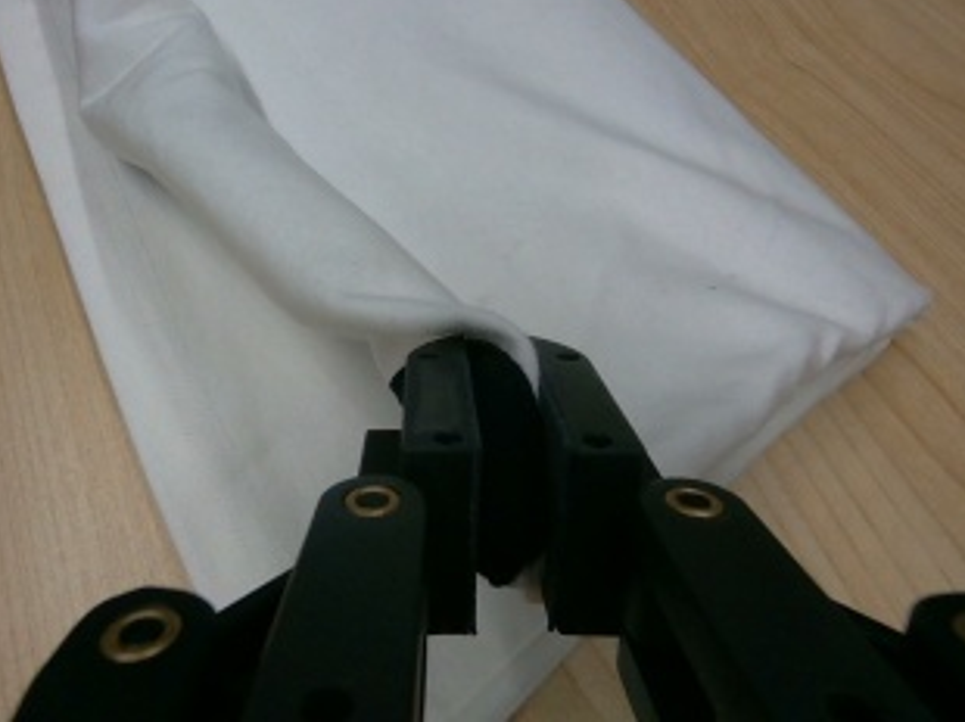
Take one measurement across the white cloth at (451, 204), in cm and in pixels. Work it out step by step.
Physical size ≈ 19.5 cm
Endpoints: (82, 294), (753, 131)
Apparent size = sqrt((753 - 82)^2 + (294 - 131)^2) = 691 px
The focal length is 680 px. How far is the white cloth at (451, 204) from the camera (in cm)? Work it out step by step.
Distance from the camera = focal length * physical size / apparent size = 680 * 19.5 / 691 = 19.2 cm
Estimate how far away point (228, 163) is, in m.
0.151
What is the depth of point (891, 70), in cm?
23.6
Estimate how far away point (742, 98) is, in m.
0.222
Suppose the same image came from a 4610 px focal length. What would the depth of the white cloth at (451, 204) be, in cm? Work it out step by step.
Distance from the camera = focal length * physical size / apparent size = 4610 * 19.5 / 691 = 130.1 cm
